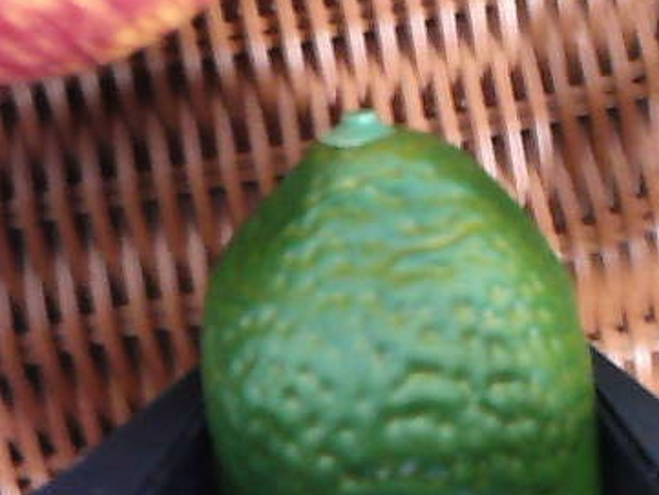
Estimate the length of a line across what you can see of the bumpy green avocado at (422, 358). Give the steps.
True size ≈ 4.4 cm
Edge pixels: (201, 372), (588, 349)
Apparent size = sqrt((588 - 201)^2 + (372 - 349)^2) = 388 px
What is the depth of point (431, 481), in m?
0.08
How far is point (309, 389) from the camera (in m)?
0.08
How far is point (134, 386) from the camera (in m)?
0.14
